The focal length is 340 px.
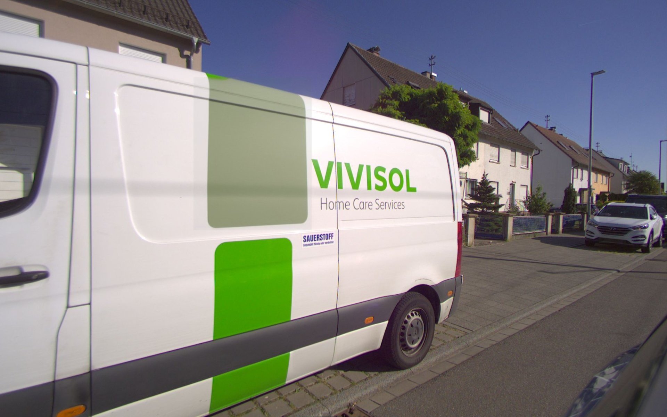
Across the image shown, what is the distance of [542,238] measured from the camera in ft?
43.9

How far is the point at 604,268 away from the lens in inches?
327

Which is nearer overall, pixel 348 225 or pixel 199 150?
pixel 199 150

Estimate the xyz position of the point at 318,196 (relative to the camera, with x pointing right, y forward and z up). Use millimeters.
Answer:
(-74, 2504, 55)

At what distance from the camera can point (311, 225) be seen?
2445mm

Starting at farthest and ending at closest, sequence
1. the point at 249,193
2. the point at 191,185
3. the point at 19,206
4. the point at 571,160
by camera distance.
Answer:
the point at 571,160
the point at 249,193
the point at 191,185
the point at 19,206

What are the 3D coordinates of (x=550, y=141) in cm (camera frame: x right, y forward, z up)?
(2508, 3905, 690)

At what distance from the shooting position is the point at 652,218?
1189 cm

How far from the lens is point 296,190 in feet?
7.73

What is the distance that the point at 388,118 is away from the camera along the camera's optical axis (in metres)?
3.05

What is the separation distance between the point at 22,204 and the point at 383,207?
2291 millimetres

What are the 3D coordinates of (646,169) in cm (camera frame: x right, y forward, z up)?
(3812, 4141, 402)

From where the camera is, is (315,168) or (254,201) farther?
(315,168)

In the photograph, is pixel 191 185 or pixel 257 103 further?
pixel 257 103

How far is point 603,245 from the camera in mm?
12500

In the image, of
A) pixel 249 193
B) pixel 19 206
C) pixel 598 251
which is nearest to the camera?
pixel 19 206

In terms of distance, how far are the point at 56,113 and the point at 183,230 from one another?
757 mm

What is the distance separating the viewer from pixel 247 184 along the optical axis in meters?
2.14

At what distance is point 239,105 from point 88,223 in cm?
103

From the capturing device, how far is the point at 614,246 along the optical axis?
12.5m

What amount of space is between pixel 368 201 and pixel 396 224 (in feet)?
1.19

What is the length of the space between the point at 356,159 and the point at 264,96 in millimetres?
896

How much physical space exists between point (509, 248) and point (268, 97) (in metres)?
10.5
